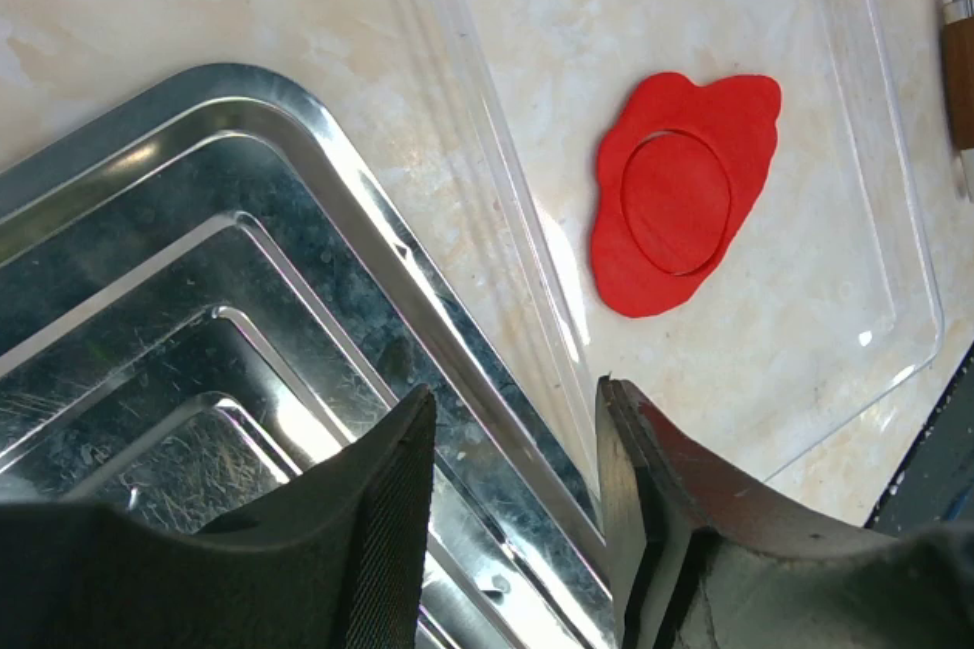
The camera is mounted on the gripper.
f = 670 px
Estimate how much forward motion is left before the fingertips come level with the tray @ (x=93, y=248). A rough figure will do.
Roughly 66 mm.
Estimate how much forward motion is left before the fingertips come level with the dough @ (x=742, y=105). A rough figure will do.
Roughly 209 mm.
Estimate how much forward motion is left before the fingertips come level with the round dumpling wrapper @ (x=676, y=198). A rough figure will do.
Roughly 160 mm.
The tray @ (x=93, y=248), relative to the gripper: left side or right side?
Left.
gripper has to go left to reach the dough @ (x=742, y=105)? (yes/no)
No.
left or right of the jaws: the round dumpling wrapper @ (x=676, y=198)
Right.
